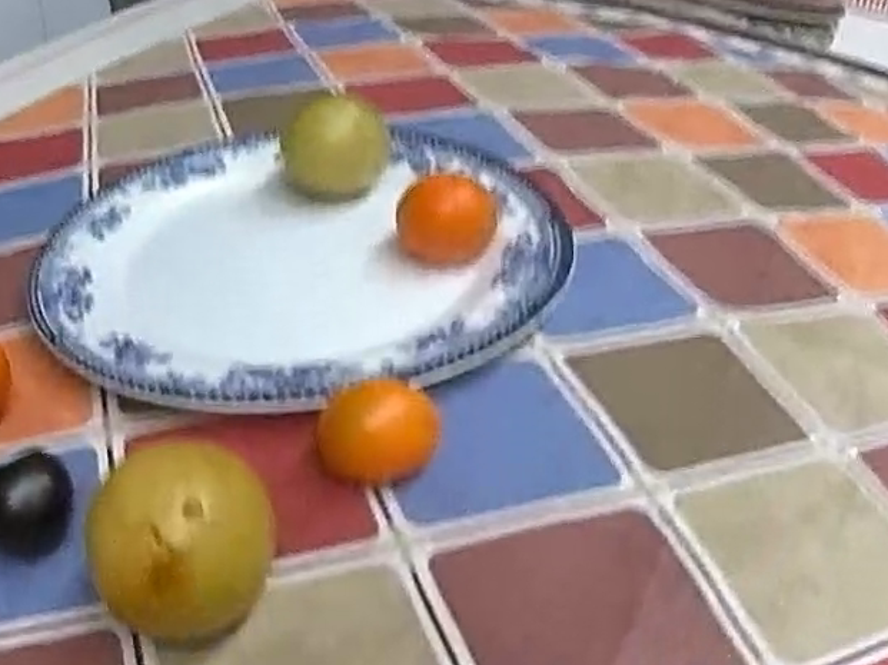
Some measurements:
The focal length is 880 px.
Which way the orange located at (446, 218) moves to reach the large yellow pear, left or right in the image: left.
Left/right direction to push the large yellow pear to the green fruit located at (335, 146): right.
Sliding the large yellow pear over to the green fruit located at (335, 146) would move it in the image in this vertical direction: up.
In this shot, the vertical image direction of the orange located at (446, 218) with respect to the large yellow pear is up.
